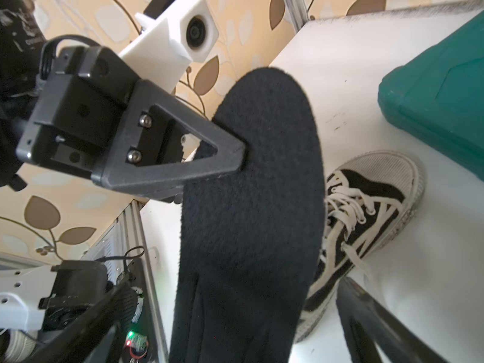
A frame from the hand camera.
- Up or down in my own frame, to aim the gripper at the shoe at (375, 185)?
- Move the gripper down.
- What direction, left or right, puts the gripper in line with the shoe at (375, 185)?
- Pretty sure it's right.
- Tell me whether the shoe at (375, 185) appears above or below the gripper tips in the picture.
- The shoe at (375, 185) appears above the gripper tips in the picture.
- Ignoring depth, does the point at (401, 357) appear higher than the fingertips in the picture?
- No.
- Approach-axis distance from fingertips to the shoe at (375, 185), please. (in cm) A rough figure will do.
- That'd be 14 cm.
